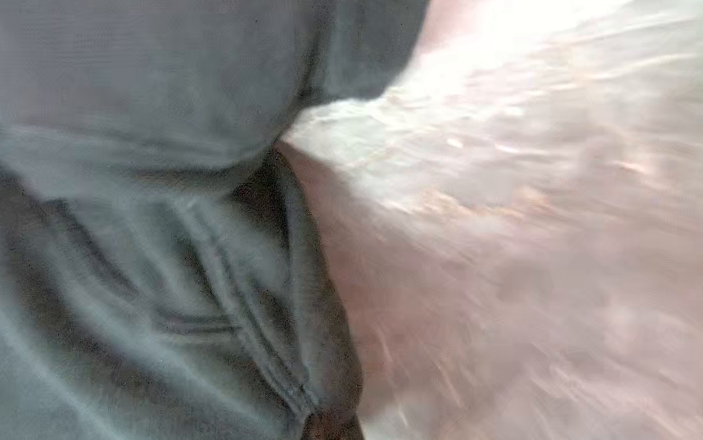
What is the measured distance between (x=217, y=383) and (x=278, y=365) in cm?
1.9

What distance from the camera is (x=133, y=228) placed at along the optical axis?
0.360ft

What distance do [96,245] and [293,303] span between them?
6.1 centimetres

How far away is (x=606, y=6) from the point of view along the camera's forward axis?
0.374ft

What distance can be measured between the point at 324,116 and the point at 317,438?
87 mm

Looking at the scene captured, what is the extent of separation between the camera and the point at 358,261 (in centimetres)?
12.4

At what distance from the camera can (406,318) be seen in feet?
0.39

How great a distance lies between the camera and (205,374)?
11.5 cm

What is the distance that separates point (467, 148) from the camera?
0.12 metres

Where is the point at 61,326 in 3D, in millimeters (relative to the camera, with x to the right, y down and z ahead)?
(-87, 30, 109)

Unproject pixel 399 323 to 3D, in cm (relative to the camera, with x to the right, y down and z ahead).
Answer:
(1.4, 3.0, 12.0)

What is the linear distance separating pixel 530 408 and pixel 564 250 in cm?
4.3

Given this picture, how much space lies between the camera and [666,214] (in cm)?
10.9

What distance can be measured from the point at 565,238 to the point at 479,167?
30mm

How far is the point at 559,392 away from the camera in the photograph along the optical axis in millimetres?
111

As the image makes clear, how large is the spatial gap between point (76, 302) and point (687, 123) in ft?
0.58

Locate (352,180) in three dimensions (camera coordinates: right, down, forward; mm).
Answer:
(0, -12, 125)

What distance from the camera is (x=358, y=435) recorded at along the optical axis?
85 millimetres
